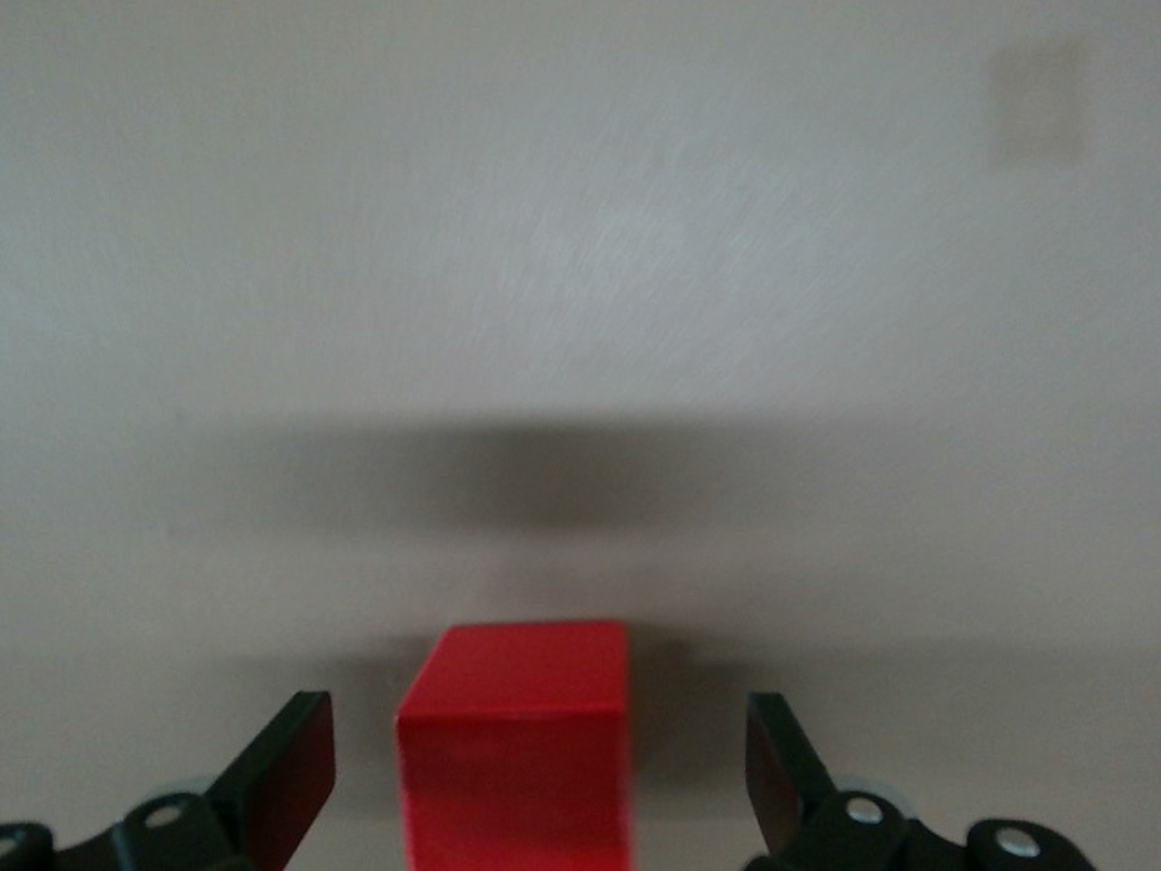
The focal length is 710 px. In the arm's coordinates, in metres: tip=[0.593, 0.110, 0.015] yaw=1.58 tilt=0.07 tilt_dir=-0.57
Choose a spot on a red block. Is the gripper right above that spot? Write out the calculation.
Red block: at (514, 715)
Going straight down, the gripper lands at: (542, 709)
Gap right in the image: about -0.003 m
Gap up in the image: about 0.010 m
Image right, in the arm's axes = (cos(yaw), sin(yaw)) = (cos(1.58), sin(1.58)) = (-0.009, 1.000)
Image up, in the arm's axes = (-sin(yaw), cos(yaw)) = (-1.000, -0.009)
Move = gap right * image right + gap up * image up = -0.003 * (-0.009, 1.000) + 0.010 * (-1.000, -0.009) = (-0.010, -0.003) m
New position = tip + move = (0.593, 0.110) + (-0.010, -0.003) = (0.583, 0.107) m
Length of the move = sqrt((-0.010)^2 + (-0.003)^2) = 0.010 m
Lined up (within 0.02 m)? 0.010 < 0.02, so yes
